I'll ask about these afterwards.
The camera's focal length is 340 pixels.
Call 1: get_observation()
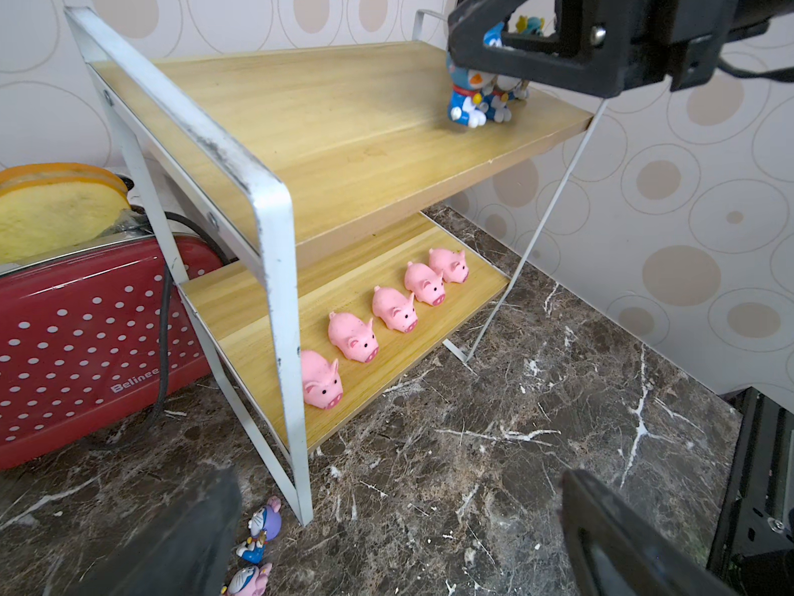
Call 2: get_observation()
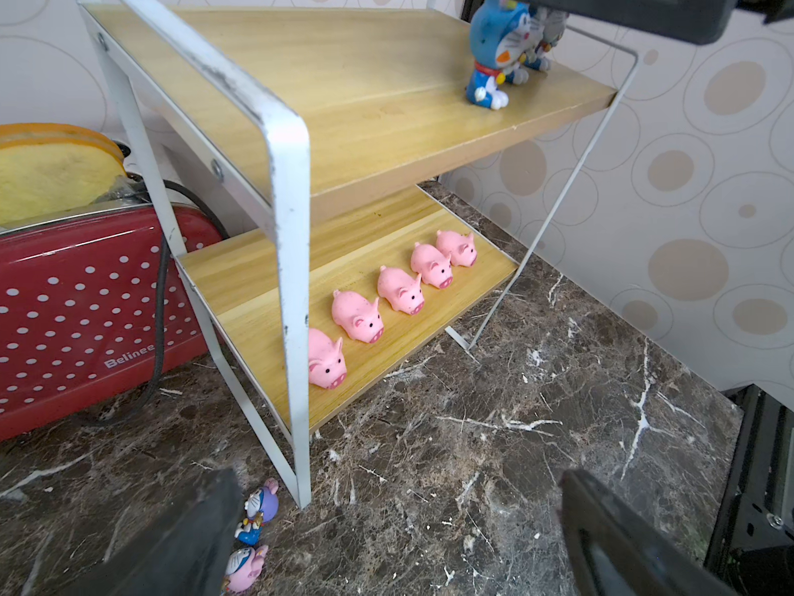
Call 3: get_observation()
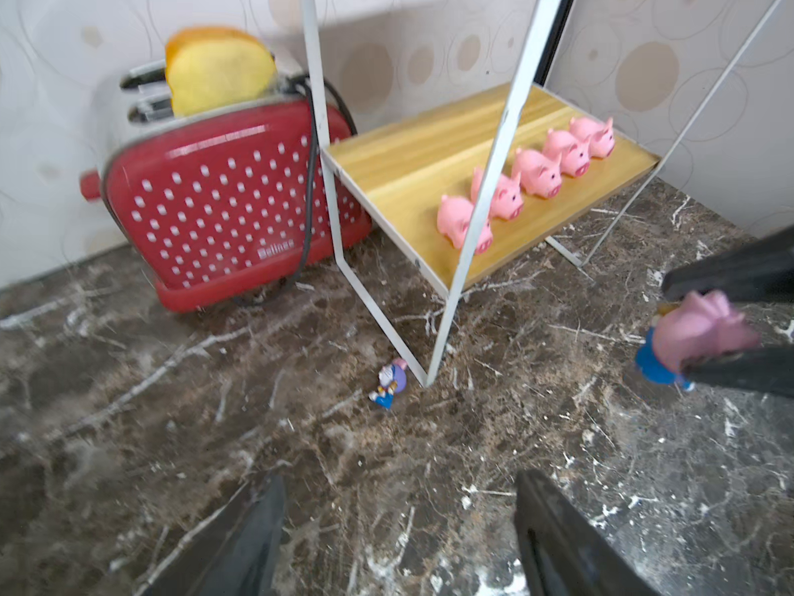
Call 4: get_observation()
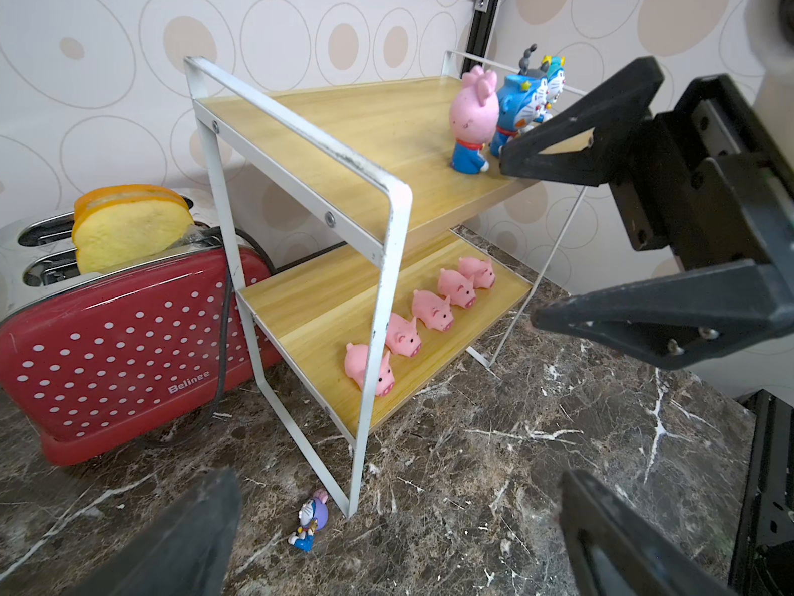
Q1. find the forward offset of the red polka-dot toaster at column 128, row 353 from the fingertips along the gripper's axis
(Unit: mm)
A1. ~205 millimetres.

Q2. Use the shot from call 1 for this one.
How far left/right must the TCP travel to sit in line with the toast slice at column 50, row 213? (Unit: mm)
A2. 295 millimetres left.

